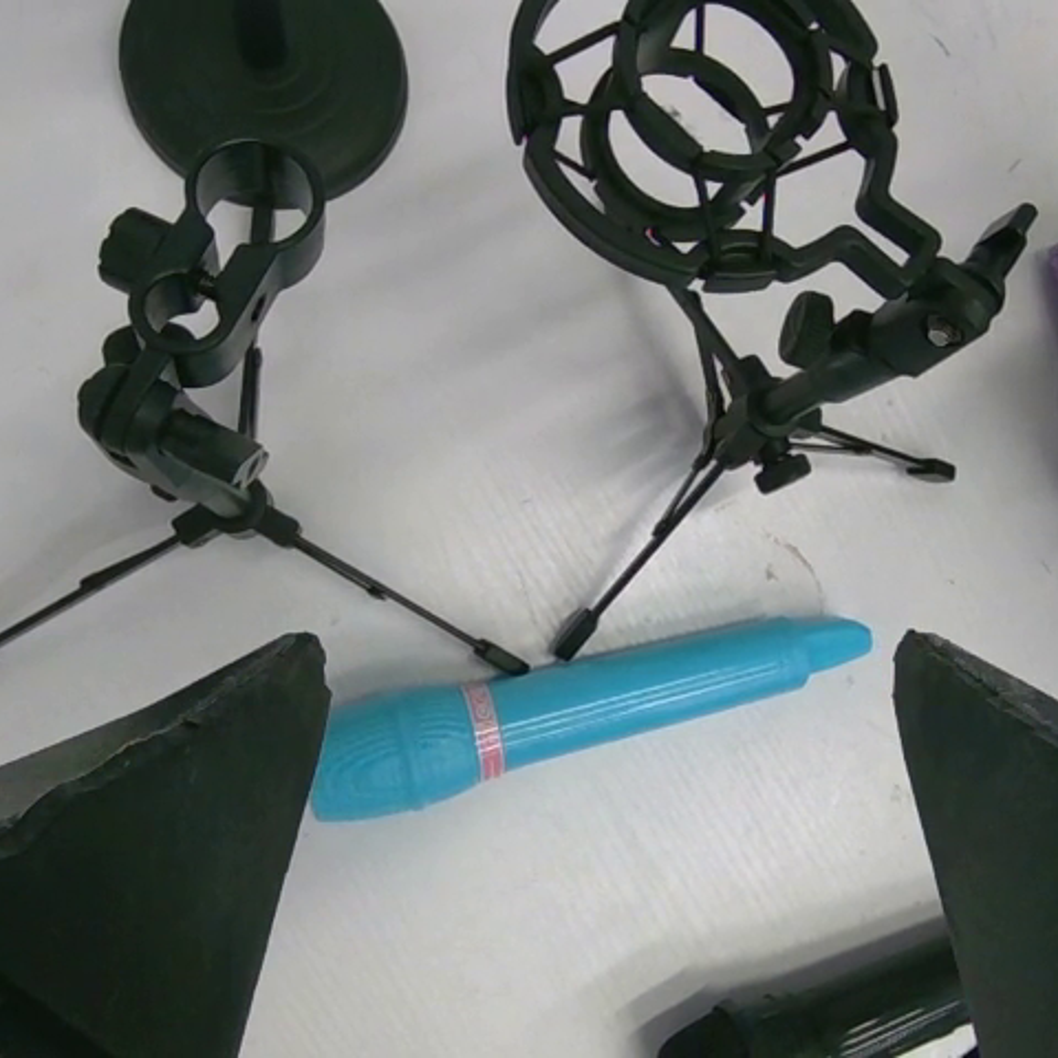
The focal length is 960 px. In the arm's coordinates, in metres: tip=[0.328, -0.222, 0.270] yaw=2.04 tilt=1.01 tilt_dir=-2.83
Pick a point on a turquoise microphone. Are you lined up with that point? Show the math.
Turquoise microphone: at (428, 739)
Where the gripper would land if it went straight down: (467, 654)
Error right in the image: about -0.017 m
Error up in the image: about -0.031 m
Image right, in the arm's axes = (cos(yaw), sin(yaw)) = (cos(2.04), sin(2.04)) = (-0.452, 0.892)
Image up, in the arm's axes = (-sin(yaw), cos(yaw)) = (-0.892, -0.452)
Move = error right * image right + error up * image up = -0.017 * (-0.452, 0.892) + (-0.031) * (-0.892, -0.452) = (0.035, -0.001) m
New position = tip + move = (0.328, -0.222) + (0.035, -0.001) = (0.363, -0.223) m
Length of the move = sqrt(0.035^2 + (-0.001)^2) = 0.035 m
Lined up (within 0.02 m)? 0.035 >= 0.02, so no
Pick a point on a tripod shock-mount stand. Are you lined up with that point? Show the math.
Tripod shock-mount stand: at (201, 461)
Where the gripper would land if it went straight down: (467, 654)
Error right in the image: about -0.071 m
Error up in the image: about 0.038 m
Image right, in the arm's axes = (cos(yaw), sin(yaw)) = (cos(2.04), sin(2.04)) = (-0.452, 0.892)
Image up, in the arm's axes = (-sin(yaw), cos(yaw)) = (-0.892, -0.452)
Move = error right * image right + error up * image up = -0.071 * (-0.452, 0.892) + 0.038 * (-0.892, -0.452) = (-0.002, -0.081) m
New position = tip + move = (0.328, -0.222) + (-0.002, -0.081) = (0.326, -0.303) m
Length of the move = sqrt((-0.002)^2 + (-0.081)^2) = 0.081 m
Lined up (within 0.02 m)? 0.081 >= 0.02, so no
